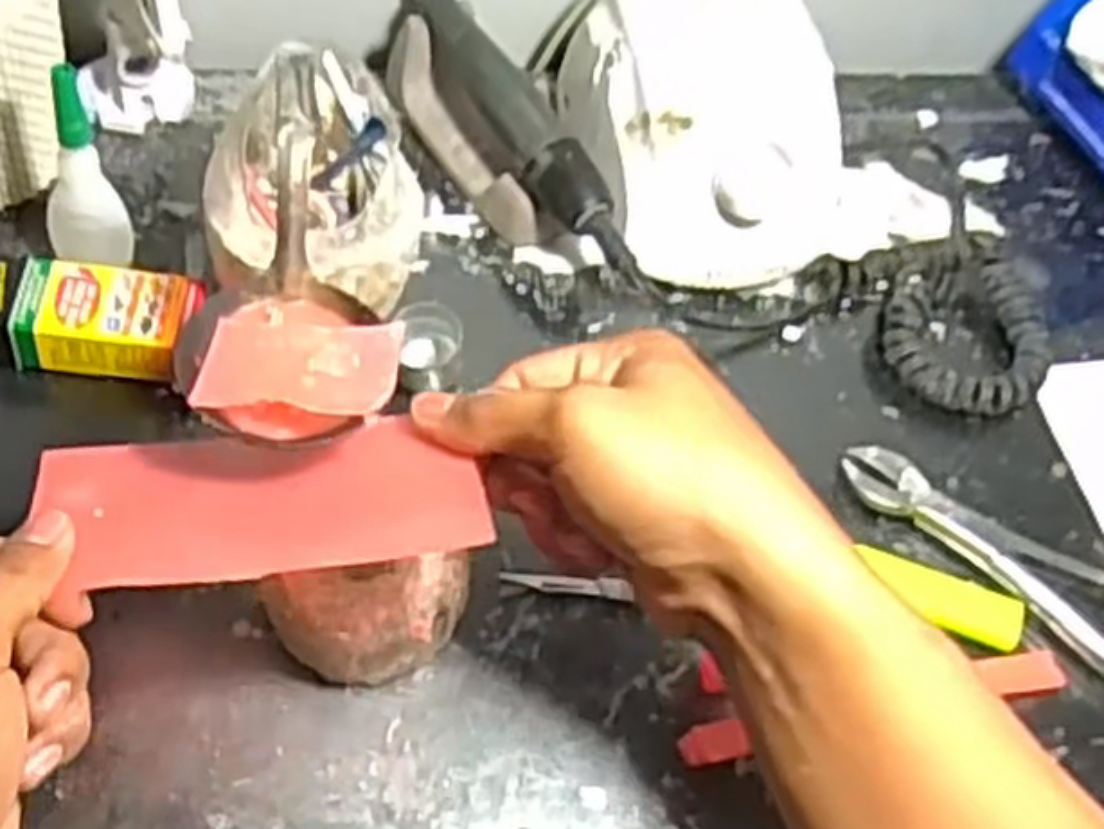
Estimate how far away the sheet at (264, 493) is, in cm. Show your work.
Endpoints: (30, 516), (480, 473)
True size ≈ 14.7 cm
Apparent size = √((480 - 30)² + (516 - 473)²) = 452 px
Focal length ≈ 1290 px
Distance from the camera = focal length · true size / apparent size = 1290 · 14.7 / 452 = 42.0 cm
